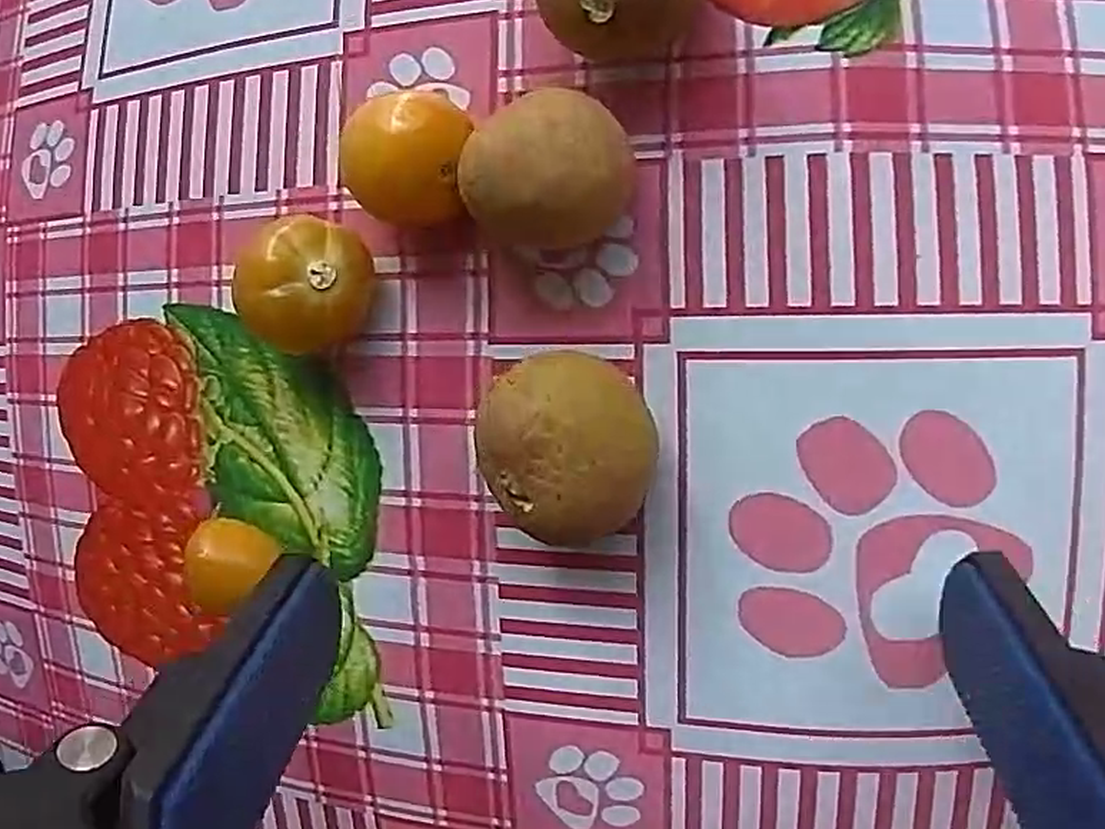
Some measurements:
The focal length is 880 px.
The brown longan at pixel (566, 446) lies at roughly 11.7 cm from the camera.
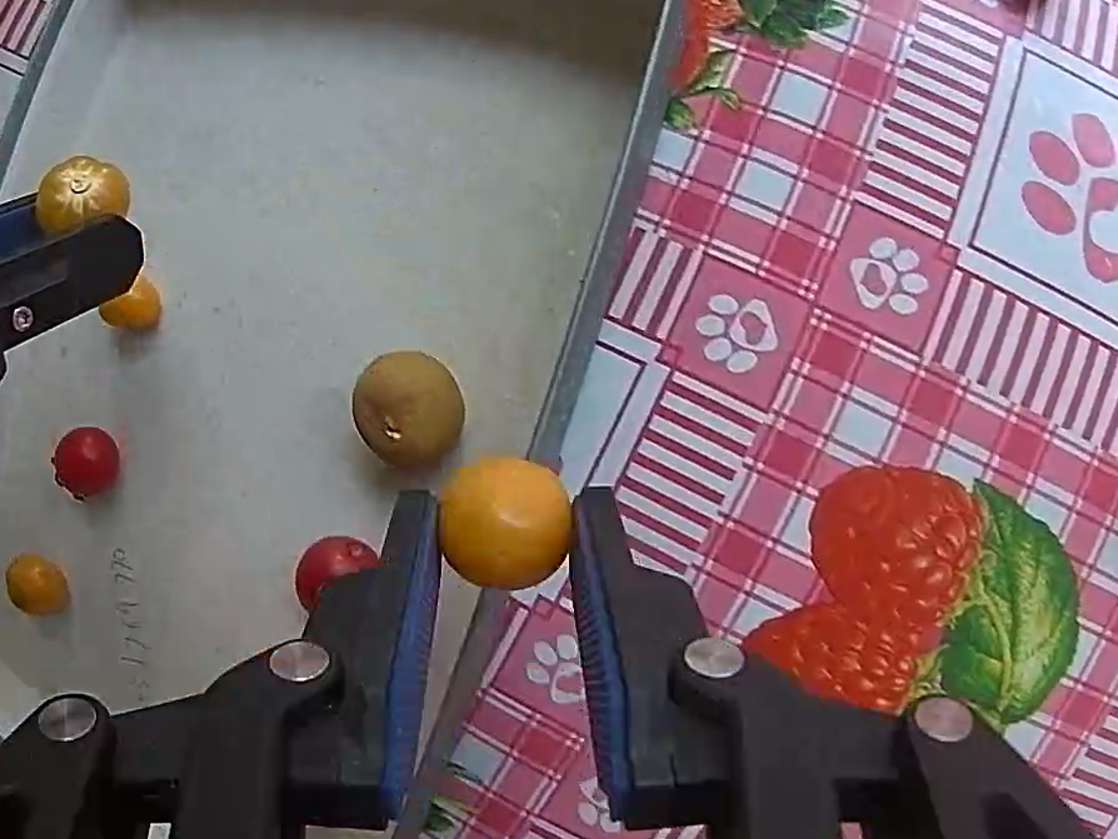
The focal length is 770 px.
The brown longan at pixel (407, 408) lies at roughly 17.2 cm from the camera.
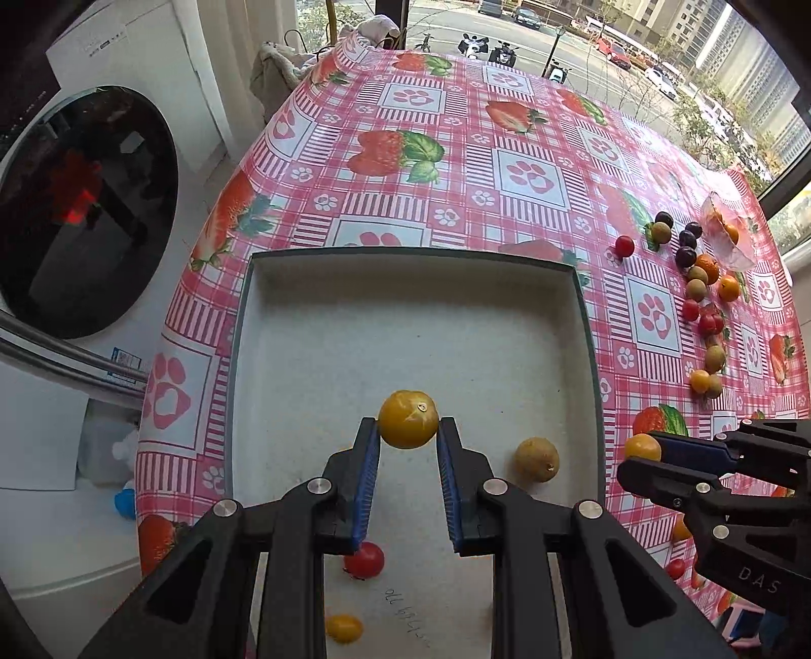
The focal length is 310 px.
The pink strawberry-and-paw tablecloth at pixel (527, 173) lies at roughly 25.4 cm from the camera.
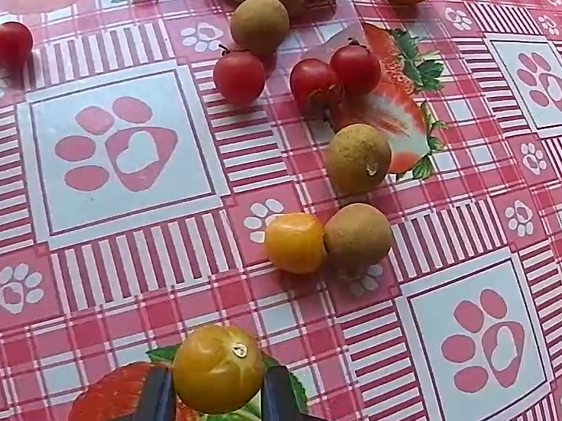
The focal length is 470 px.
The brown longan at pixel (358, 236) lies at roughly 16.3 cm from the camera.
